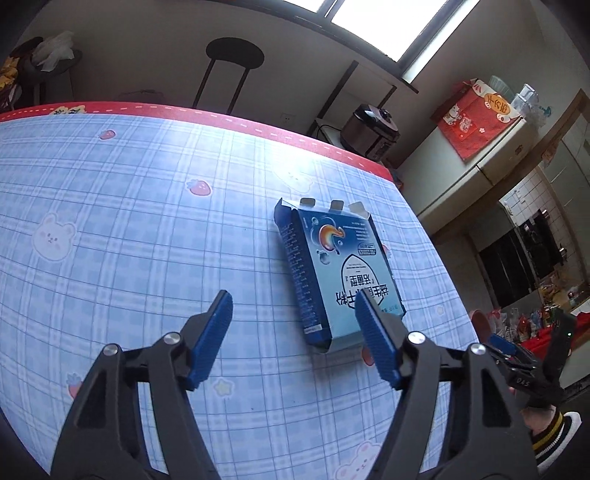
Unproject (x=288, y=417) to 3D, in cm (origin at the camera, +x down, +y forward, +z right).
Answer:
(16.1, 15.6, -0.6)

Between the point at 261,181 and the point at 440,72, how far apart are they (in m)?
1.608

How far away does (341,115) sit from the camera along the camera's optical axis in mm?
1261

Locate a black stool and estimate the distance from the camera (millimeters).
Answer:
[235, 53], 649 millimeters

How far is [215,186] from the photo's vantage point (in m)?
0.257

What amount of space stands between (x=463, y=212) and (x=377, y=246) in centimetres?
186.3

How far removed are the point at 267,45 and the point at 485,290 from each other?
11.318 feet

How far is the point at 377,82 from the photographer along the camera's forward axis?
1.064m

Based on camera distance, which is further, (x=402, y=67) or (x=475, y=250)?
(x=475, y=250)

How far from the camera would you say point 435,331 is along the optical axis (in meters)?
0.285

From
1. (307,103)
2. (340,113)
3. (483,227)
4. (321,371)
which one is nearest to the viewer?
(321,371)

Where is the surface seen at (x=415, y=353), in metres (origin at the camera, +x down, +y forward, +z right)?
(0.042, 0.066, 0.043)

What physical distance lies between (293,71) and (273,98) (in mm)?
197

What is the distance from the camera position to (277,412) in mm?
156

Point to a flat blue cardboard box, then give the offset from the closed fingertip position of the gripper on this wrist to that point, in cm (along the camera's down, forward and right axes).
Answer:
(339,266), offset (-0.6, 9.1, 4.4)

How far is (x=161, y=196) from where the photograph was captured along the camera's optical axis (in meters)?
0.216

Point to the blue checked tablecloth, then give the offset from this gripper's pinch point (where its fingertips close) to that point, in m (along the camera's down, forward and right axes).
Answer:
(129, 221), offset (-0.051, 0.055, -0.168)

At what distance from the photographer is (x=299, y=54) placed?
0.854m

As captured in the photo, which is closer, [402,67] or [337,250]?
[337,250]

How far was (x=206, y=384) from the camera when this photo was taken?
0.146m
